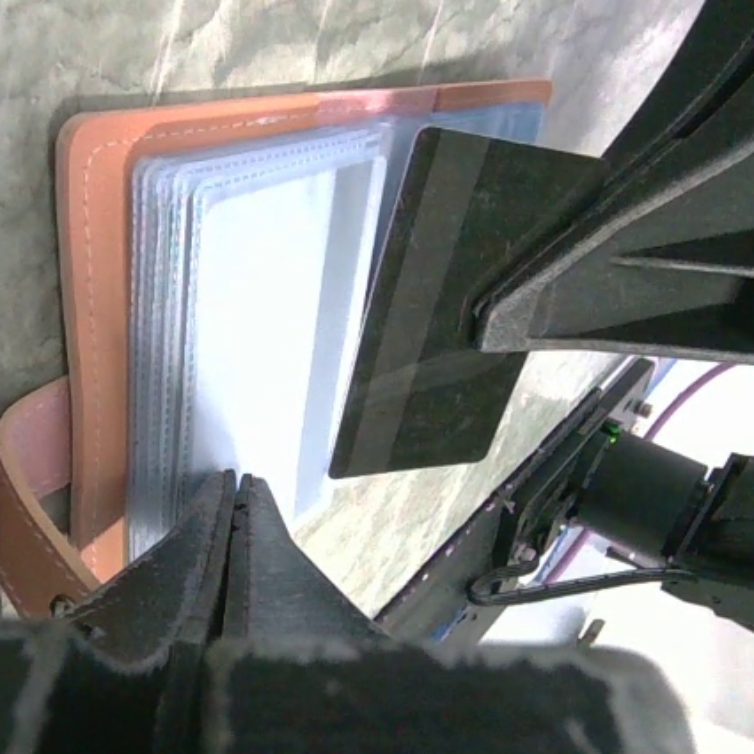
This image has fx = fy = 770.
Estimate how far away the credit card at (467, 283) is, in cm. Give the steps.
Real span ≈ 8.6 cm
Endpoints: (410, 470), (511, 143)
Apparent span = sqrt((511 - 410)^2 + (470 - 143)^2) = 342 px
Distance = focal length * real span / apparent span = 770 * 8.6 / 342 = 19.4 cm
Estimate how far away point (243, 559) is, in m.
0.098
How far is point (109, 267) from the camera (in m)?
0.120
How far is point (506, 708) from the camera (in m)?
0.032
